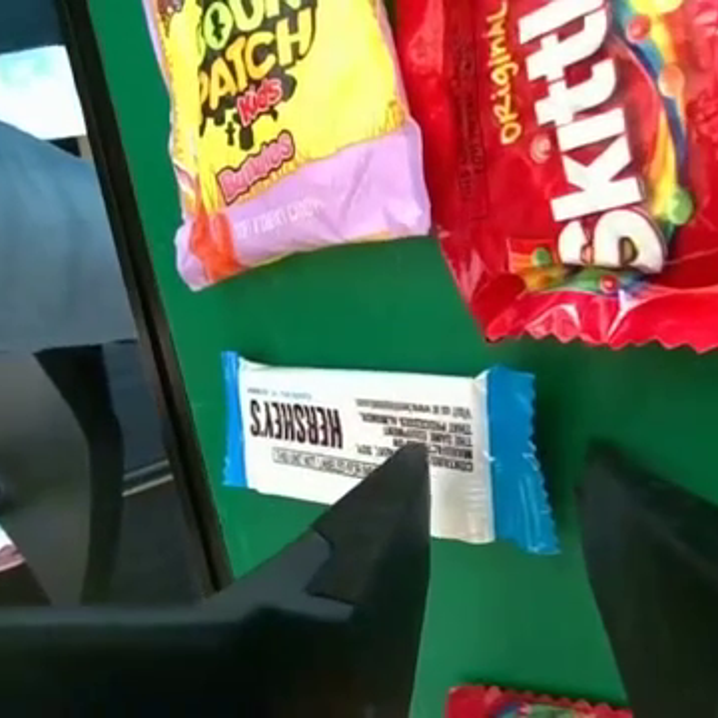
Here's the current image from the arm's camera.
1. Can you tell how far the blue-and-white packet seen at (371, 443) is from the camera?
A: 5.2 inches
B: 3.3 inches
A
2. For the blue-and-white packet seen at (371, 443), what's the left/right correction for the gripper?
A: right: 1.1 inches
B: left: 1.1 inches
B
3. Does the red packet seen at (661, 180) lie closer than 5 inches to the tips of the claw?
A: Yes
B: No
A
